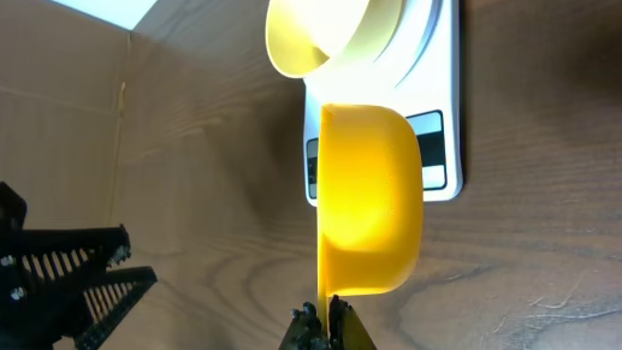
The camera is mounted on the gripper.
Give the true size of the yellow scoop near <369, 160> along its longest axis.
2.0 inches
Depth of the scale from the viewer?
11.4 inches
Judging by the image, how wide do you think the yellow scoop near <369, 160> is?
1.1 inches
How far does the camera sit from the yellow scoop near <369, 160>?
4.0 inches
